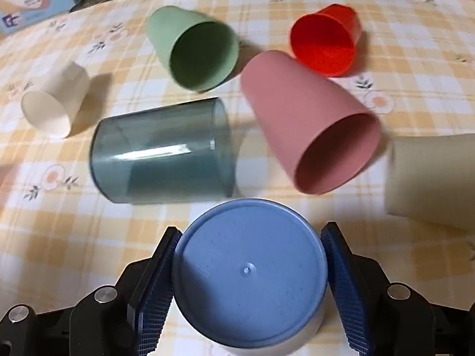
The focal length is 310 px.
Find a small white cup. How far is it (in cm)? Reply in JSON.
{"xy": [51, 108], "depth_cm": 25.9}
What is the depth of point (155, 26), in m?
0.292
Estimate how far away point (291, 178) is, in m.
0.190
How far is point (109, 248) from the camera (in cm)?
21.4
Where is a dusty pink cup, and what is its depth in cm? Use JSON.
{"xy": [314, 103], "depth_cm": 18.2}
